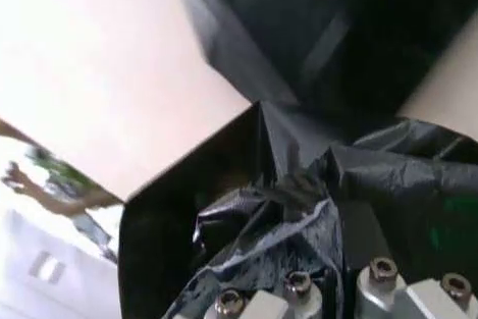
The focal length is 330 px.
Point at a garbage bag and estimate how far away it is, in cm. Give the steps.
Position in the image: (315, 25)
Endpoints: (195, 28), (461, 28)
Span in pixels = 461 − 195 = 266 px
Real span ≈ 33.2 cm
Distance = focal length × real span / span in pixels = 330 × 33.2 / 266 = 41.2 cm
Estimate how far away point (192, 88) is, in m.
0.532
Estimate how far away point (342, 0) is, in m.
0.367
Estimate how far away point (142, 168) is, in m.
0.664
